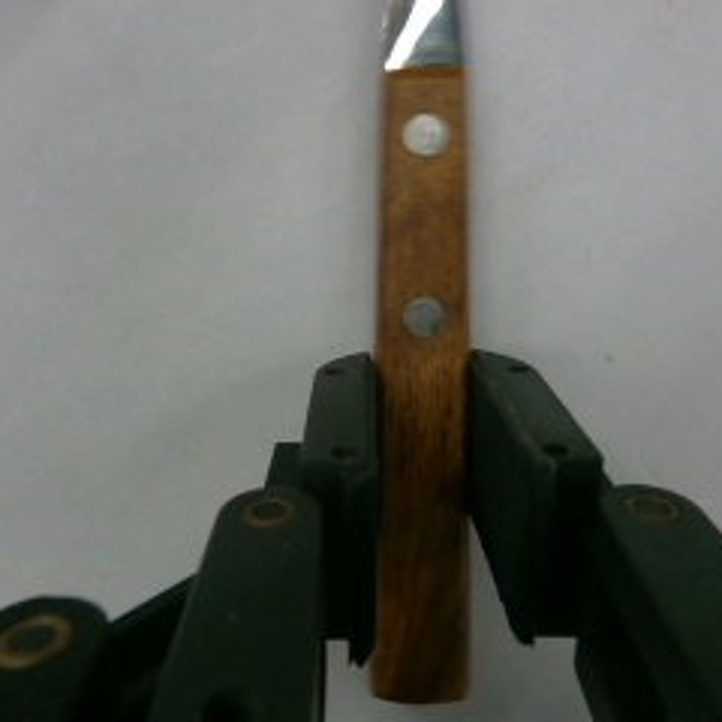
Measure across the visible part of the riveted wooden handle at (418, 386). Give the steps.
Physical span ≈ 1.1 cm
Endpoints: (383, 386), (464, 386)
Span in the image = 464 - 383 = 81 px
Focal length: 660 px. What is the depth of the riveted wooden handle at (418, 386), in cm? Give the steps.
Distance from the camera = focal length * physical span / span in the image = 660 * 1.1 / 81 = 9.0 cm
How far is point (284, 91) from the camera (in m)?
0.11
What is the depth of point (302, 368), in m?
0.11
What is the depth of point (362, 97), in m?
0.11
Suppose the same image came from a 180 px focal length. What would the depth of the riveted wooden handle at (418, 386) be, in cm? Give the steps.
Distance from the camera = focal length * physical span / span in the image = 180 * 1.1 / 81 = 2.4 cm
